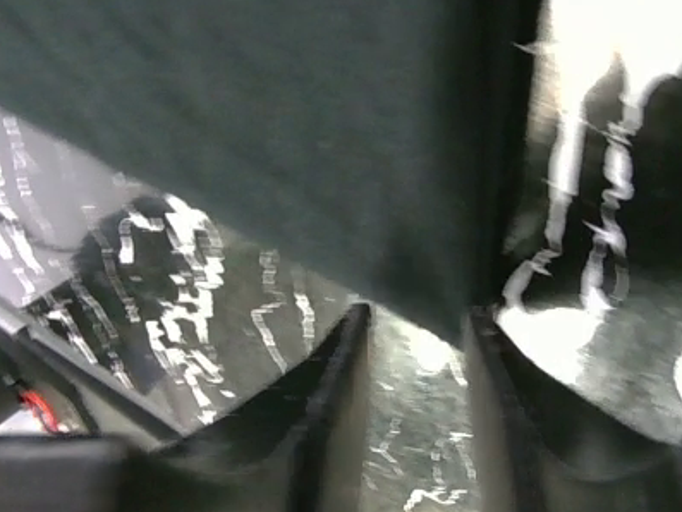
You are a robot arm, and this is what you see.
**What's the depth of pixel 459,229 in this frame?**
0.140 meters.

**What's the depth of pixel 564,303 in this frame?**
0.135 meters.

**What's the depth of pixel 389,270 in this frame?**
0.166 meters.

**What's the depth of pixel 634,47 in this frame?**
0.096 meters.

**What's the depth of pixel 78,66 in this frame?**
0.206 meters.

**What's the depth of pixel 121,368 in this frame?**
0.379 meters.

